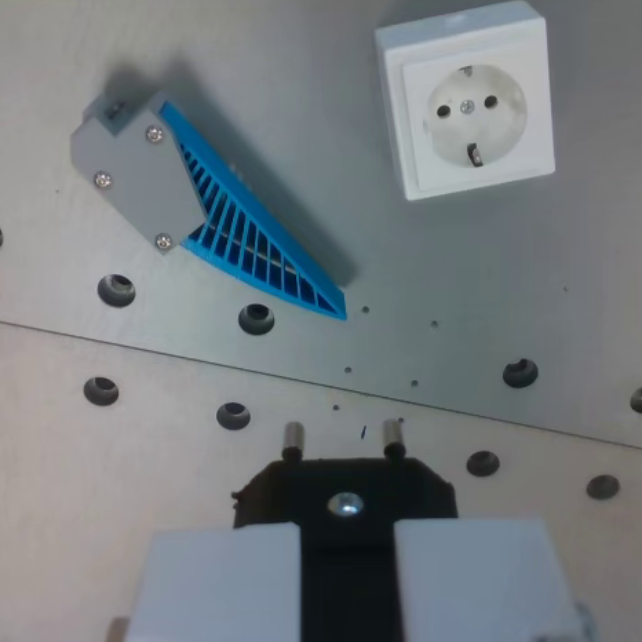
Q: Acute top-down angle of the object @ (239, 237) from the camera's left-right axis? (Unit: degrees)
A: 50
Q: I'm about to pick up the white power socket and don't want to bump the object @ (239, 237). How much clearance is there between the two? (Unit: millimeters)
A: 59
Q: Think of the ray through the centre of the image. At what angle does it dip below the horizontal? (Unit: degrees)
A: 62
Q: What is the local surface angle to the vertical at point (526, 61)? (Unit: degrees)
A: 80
